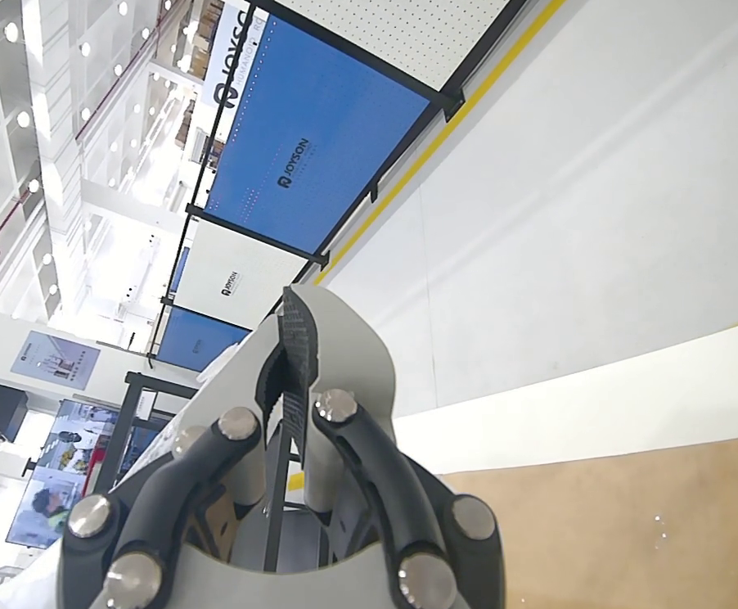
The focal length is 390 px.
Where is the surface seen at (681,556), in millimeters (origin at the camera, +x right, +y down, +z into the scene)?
(160, 130, 220)

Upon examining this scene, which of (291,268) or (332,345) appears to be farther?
(291,268)

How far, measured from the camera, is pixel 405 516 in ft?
0.227

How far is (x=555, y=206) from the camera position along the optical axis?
140.5 centimetres

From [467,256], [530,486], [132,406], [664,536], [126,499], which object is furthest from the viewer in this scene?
[467,256]

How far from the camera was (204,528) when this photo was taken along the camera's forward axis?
0.072 meters

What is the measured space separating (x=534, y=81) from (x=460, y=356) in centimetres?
116.5

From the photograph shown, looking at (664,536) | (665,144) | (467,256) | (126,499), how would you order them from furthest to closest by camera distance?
1. (467,256)
2. (665,144)
3. (664,536)
4. (126,499)

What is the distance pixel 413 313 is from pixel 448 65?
129.5 cm

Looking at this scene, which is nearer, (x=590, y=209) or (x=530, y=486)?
(x=530, y=486)

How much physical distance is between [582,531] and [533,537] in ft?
0.121

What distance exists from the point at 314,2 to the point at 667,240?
1.705 metres

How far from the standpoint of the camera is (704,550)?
21.3 cm

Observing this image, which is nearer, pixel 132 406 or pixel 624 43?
pixel 132 406

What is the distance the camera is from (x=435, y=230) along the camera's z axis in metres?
2.006

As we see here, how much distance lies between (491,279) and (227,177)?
1.857 meters

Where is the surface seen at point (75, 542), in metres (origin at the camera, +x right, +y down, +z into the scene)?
(-0.050, 0.042, 0.059)

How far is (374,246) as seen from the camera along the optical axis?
2573 mm

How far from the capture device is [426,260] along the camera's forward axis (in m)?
2.000

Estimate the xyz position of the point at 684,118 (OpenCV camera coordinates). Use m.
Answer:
(0.814, -0.476, 1.106)

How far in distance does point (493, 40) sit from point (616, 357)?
165.5 cm

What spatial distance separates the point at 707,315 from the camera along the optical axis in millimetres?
946

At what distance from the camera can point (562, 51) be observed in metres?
1.586
